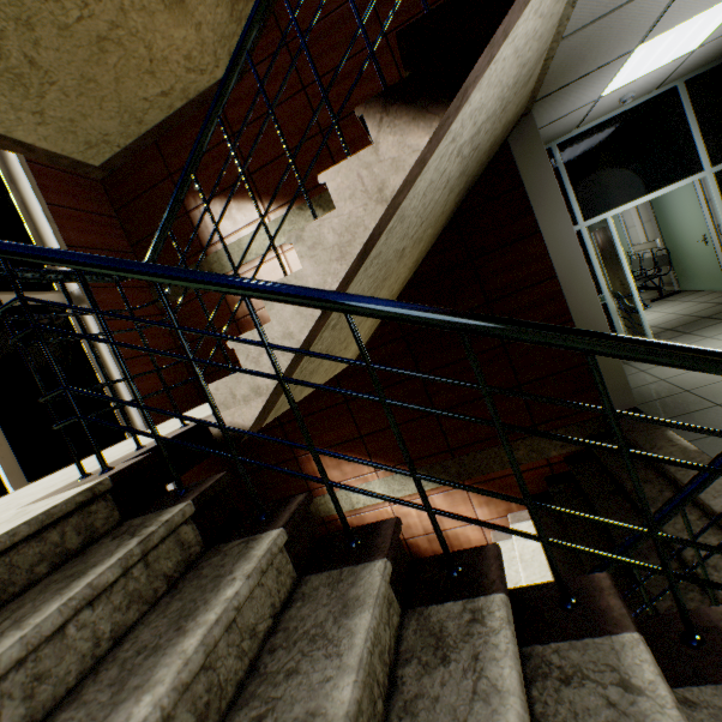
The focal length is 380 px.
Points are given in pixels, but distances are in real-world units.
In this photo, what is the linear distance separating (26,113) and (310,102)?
9.15 feet

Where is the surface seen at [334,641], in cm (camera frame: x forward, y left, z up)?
(92, 7, -67)

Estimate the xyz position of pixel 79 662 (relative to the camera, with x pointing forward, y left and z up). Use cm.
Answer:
(88, 65, -70)

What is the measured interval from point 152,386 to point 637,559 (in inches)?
199

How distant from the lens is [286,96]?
4.39m

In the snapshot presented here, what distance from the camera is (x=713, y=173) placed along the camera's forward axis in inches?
204

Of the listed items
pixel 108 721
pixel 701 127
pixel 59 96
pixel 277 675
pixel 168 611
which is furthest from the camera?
pixel 701 127

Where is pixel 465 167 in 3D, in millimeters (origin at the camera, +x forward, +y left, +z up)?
(2882, -785, 1452)

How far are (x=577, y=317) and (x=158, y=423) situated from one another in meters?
4.90

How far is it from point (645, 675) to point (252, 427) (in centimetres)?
186

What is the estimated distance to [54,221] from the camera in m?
4.27

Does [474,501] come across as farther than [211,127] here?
Yes

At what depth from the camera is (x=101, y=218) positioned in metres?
4.92

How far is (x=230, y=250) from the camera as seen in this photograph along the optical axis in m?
4.86

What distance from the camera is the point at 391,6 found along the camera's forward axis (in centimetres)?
398

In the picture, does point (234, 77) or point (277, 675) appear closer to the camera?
point (277, 675)

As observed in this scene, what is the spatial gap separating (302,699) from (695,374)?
16.9ft

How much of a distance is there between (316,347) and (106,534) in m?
1.36

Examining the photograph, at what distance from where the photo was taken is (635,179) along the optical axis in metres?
5.39

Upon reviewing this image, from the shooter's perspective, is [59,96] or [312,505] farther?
[312,505]

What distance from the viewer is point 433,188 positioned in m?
2.38

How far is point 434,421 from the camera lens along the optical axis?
4.67 meters

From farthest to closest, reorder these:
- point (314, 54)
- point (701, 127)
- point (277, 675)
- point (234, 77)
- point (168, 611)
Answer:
1. point (701, 127)
2. point (314, 54)
3. point (234, 77)
4. point (168, 611)
5. point (277, 675)
